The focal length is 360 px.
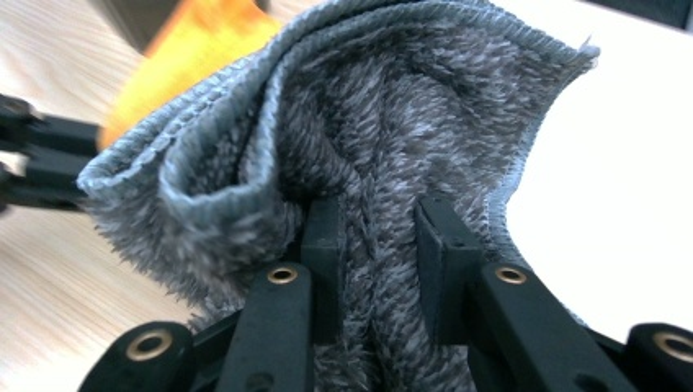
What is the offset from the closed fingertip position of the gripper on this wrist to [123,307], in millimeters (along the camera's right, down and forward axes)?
(-125, 52, 72)

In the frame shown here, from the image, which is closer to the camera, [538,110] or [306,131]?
[306,131]

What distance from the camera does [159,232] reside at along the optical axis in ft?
0.246

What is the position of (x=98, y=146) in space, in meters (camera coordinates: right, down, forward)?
(-0.091, -0.018, 0.130)

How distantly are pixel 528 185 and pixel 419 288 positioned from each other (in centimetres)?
17.8

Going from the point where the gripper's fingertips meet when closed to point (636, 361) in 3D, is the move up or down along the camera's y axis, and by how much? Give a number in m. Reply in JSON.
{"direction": "down", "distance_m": 0.020}

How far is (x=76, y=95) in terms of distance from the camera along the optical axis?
26.1cm

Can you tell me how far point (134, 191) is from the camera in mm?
70

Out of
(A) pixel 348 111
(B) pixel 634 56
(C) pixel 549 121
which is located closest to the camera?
(A) pixel 348 111

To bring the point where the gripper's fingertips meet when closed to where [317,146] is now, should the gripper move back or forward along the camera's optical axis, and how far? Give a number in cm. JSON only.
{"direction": "back", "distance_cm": 2.2}

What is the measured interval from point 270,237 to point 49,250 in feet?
0.635

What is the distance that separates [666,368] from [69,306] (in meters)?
0.235

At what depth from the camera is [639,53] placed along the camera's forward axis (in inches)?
12.48

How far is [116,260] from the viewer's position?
0.198 meters

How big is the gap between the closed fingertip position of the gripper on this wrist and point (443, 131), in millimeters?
35

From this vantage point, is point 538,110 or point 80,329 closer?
point 538,110

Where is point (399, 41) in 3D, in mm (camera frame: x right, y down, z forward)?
(15, -42, 96)

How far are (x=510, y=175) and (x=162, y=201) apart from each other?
0.110 meters

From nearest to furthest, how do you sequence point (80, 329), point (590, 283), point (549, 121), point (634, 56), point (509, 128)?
point (509, 128)
point (80, 329)
point (590, 283)
point (549, 121)
point (634, 56)

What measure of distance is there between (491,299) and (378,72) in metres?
0.064

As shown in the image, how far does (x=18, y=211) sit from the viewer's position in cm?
21.0

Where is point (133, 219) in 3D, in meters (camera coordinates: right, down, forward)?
(-0.044, 0.005, 0.072)

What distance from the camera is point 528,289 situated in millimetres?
66

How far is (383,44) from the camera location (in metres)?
0.095

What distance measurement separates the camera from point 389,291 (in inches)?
3.76

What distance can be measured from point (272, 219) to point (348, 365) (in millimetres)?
44

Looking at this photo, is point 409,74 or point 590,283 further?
point 590,283
